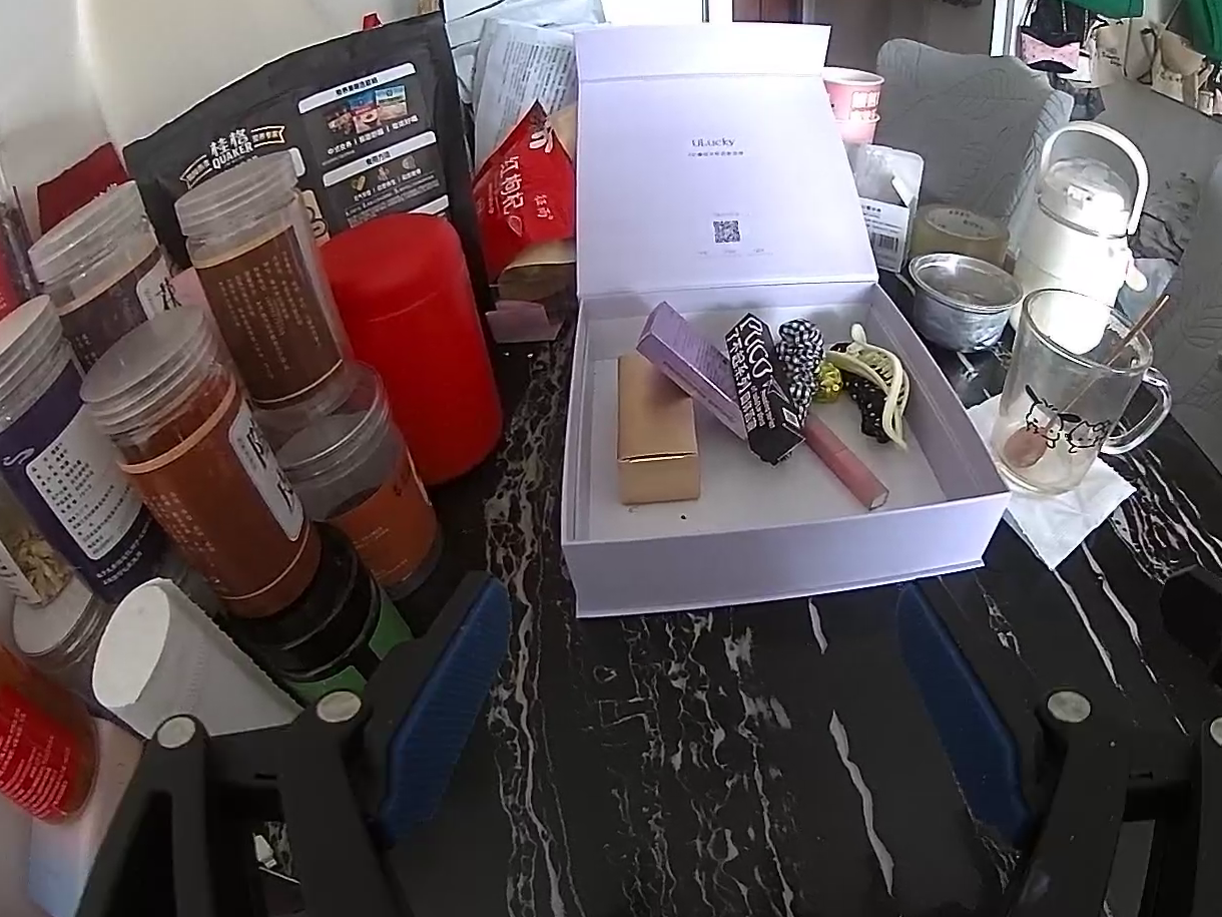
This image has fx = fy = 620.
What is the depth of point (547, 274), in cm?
45.5
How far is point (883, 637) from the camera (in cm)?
28.3
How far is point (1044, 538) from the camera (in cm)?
32.0
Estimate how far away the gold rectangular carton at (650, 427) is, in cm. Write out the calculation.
Physical span ≈ 4.3 cm
Opposite edges: (617, 429), (694, 426)
Apparent span = √((694 - 617)² + (429 - 426)²) = 77 px
Distance = focal length · physical span / apparent span = 620 · 4.3 / 77 = 34.6 cm
